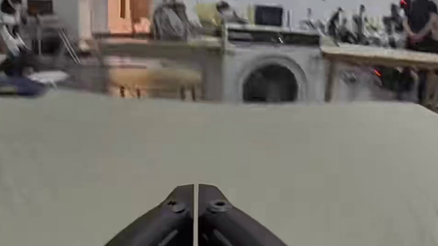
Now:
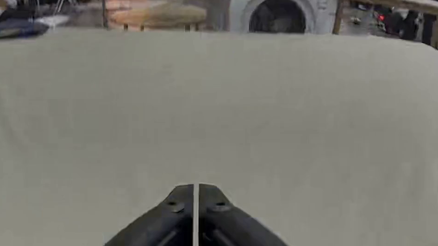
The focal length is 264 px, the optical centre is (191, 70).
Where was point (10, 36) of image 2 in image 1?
[8, 93]
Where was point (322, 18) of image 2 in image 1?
[313, 82]
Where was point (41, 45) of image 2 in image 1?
[38, 105]
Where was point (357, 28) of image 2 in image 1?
[353, 85]
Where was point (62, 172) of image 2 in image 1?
[53, 237]
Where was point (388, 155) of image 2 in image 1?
[361, 227]
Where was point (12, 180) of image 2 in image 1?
[7, 239]
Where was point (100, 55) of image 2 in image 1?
[94, 123]
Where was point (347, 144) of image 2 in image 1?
[322, 219]
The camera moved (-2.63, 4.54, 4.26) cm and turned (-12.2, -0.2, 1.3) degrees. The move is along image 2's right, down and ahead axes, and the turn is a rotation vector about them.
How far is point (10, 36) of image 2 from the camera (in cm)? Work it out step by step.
Match in image 1: (8, 93)
Lens distortion: too large to triangulate
Depth ≈ 83.6 cm
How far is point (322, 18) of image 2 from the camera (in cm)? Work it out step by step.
Match in image 1: (313, 82)
Lens distortion: too large to triangulate
Depth ≈ 145.0 cm
